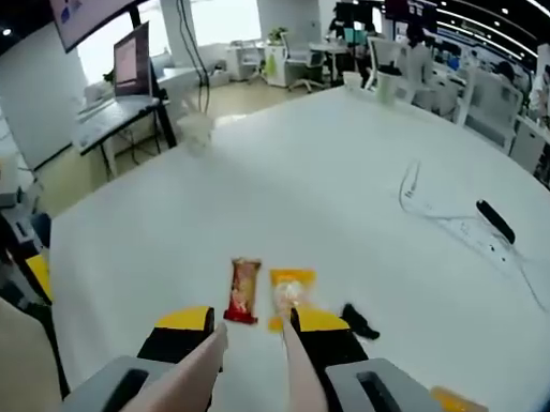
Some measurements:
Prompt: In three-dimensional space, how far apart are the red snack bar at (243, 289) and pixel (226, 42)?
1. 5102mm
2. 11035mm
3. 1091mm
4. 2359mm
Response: 1

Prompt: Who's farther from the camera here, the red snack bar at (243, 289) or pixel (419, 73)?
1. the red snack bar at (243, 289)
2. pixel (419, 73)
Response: 2

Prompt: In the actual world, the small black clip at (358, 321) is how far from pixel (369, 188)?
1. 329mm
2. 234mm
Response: 2

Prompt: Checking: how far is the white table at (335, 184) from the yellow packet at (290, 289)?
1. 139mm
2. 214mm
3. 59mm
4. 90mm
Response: 2

